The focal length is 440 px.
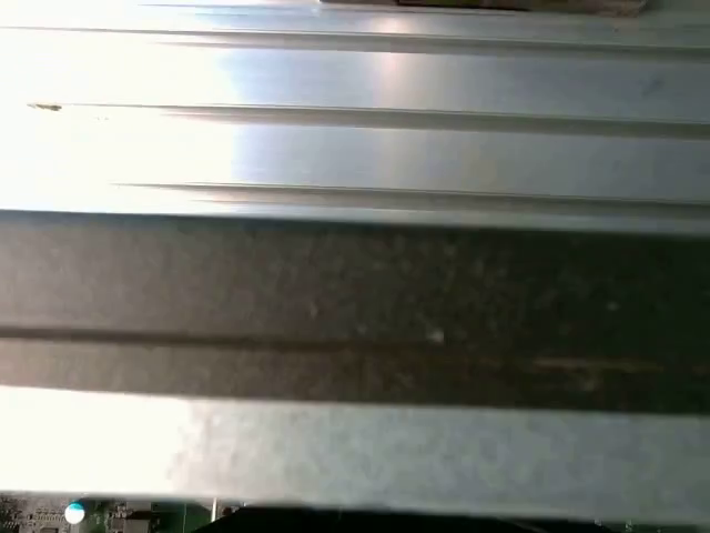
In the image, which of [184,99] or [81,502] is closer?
[81,502]

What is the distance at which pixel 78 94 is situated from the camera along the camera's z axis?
21.0 centimetres

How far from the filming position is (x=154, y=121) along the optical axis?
8.23 inches

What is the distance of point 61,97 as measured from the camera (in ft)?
0.689

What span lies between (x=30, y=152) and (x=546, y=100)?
0.247m

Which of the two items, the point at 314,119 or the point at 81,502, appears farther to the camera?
the point at 314,119

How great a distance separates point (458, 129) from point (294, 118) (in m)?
0.078

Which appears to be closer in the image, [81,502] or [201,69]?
[81,502]

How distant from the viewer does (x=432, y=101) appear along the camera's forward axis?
20.7 cm

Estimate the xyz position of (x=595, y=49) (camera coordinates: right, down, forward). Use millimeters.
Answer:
(112, -104, 203)

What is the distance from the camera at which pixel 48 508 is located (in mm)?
169

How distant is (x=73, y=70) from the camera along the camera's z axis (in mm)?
209

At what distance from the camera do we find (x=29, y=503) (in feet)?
0.556

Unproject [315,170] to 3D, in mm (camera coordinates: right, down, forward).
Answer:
(-18, -48, 205)

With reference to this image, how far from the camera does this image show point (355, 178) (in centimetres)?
20.4

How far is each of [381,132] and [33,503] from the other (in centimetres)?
21.1

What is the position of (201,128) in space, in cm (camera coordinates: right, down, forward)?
(-7.3, -6.9, 20.8)

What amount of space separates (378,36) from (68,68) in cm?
15.1

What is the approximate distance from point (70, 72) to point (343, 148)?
0.451 feet

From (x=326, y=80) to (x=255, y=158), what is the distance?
0.165ft

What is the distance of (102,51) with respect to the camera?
209mm
